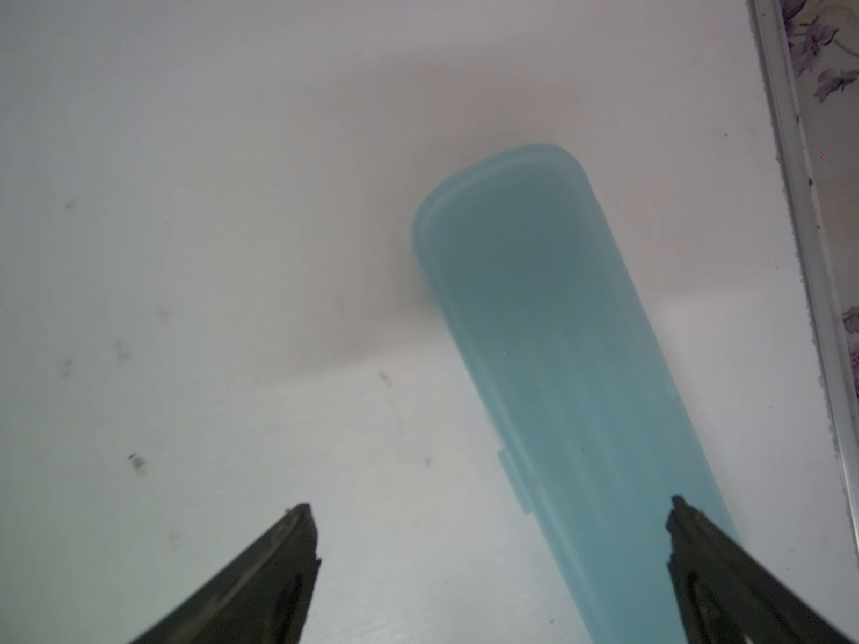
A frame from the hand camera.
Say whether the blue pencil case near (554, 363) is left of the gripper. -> No.
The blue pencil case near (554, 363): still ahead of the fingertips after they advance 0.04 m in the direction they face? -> Yes.
